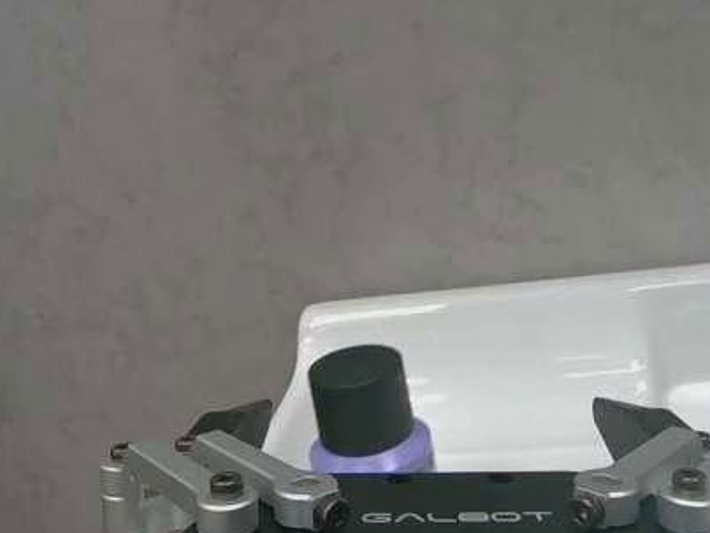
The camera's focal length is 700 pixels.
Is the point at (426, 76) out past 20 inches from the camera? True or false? false
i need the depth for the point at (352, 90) 40.1 centimetres
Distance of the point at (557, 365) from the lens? 38.4 centimetres
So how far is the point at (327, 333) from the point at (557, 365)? 13.7 centimetres
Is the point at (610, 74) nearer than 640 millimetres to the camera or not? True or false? true
